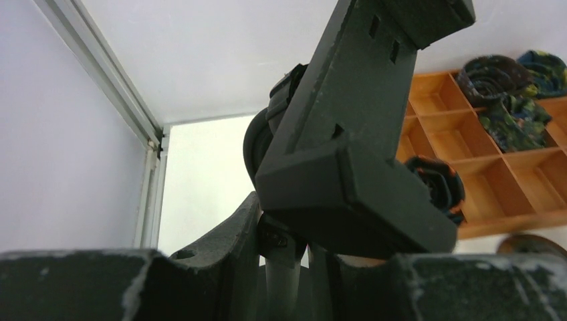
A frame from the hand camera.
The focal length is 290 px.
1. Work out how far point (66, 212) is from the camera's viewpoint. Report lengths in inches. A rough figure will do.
Depth: 12 inches.
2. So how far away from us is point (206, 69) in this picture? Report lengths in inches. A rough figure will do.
Roughly 17 inches from the viewpoint.
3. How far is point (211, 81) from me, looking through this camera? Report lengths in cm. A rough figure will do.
Looks like 45 centimeters.
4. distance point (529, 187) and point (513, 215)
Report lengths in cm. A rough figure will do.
7 centimeters
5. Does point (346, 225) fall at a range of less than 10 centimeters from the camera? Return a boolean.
true
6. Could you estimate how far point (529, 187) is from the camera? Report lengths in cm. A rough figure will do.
Roughly 40 centimeters from the viewpoint.
